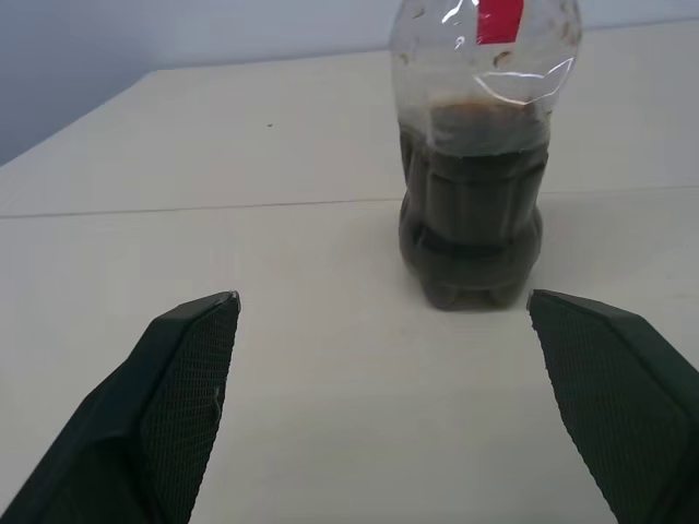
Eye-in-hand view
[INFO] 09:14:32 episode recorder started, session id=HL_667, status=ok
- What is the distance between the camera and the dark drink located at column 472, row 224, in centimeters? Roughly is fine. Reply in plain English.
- The camera sees the dark drink located at column 472, row 224 at a depth of 18 cm.
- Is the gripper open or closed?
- It is open.
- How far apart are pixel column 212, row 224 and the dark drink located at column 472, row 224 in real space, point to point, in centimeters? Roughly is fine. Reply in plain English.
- Between pixel column 212, row 224 and the dark drink located at column 472, row 224, the distance is 20 cm.
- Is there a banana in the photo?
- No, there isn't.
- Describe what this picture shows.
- A clear plastic bottle partly filled with dark liquid stands on a pale surface, with two dark gripper fingers in the foreground.
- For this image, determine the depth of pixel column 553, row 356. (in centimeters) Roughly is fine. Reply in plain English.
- The depth of pixel column 553, row 356 is 9 cm.
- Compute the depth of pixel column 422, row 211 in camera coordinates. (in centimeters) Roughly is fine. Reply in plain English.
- Relative to the camera, pixel column 422, row 211 sits at a depth of 18 cm.
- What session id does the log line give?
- The session id is HL_667.
